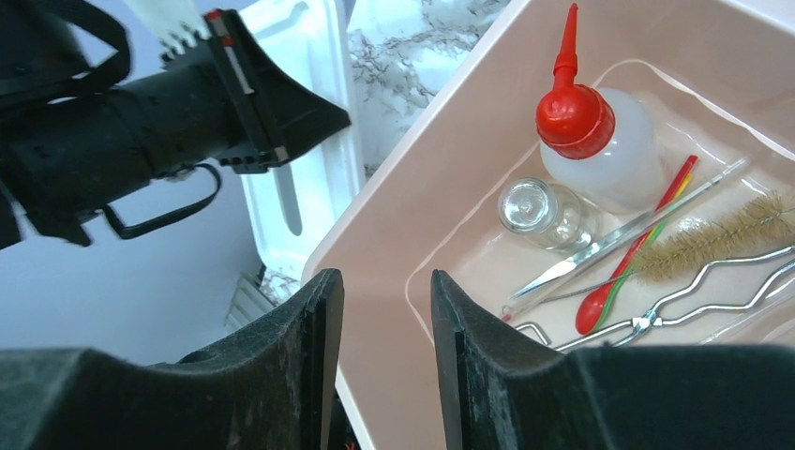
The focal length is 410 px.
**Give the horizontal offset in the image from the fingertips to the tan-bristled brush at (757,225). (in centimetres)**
22.8cm to the right

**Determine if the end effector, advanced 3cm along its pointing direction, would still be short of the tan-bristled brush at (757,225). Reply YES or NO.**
YES

